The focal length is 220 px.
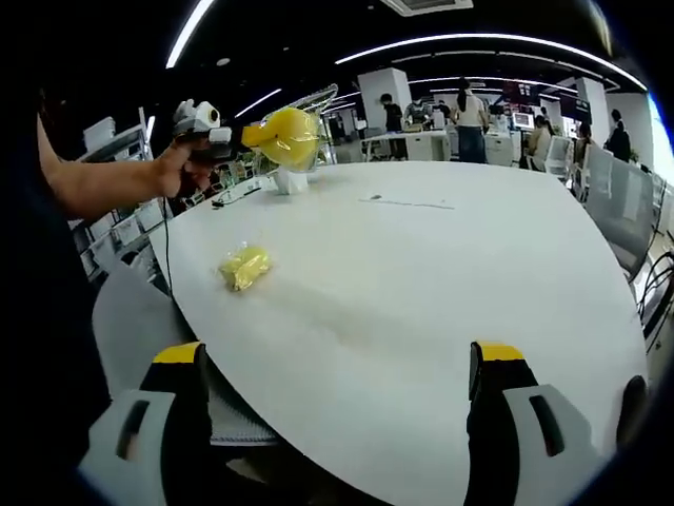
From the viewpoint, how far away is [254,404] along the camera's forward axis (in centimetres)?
18.8

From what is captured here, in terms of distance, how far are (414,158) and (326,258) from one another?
3163 millimetres

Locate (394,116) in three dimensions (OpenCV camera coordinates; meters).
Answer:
(1.226, -2.929, 4.161)

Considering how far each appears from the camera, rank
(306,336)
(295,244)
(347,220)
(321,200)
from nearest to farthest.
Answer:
(306,336) → (295,244) → (347,220) → (321,200)

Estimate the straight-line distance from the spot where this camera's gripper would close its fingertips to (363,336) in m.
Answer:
0.138

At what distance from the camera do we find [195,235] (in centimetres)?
81.2

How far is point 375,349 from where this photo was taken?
235mm

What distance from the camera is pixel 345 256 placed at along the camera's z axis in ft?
1.401

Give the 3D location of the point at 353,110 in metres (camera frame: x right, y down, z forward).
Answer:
(0.416, -3.960, 5.427)

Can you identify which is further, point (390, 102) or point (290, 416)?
point (390, 102)

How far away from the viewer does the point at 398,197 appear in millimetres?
664

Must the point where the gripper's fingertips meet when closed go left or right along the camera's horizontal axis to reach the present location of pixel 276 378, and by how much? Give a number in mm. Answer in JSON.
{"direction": "left", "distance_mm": 83}

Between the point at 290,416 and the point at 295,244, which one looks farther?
the point at 295,244

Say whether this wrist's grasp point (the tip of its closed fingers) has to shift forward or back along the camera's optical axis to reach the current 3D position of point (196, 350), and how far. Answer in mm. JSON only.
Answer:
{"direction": "back", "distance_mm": 38}

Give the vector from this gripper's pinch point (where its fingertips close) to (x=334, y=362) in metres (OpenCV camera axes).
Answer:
(-0.016, 0.072, 0.102)

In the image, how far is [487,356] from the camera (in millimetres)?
76

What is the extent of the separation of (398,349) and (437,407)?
0.278 feet

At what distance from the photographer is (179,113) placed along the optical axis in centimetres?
24.4

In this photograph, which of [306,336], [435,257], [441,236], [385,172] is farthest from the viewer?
[385,172]

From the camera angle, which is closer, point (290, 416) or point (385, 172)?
point (290, 416)

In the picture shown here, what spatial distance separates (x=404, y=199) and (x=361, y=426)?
60.3 cm

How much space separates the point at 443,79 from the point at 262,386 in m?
7.133

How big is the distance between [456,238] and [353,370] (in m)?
0.324

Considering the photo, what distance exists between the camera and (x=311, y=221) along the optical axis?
2.062 feet

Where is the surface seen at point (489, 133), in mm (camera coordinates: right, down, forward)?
(2041, -1576, 2198)

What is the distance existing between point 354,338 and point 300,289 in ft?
0.472

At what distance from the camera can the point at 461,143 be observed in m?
2.229
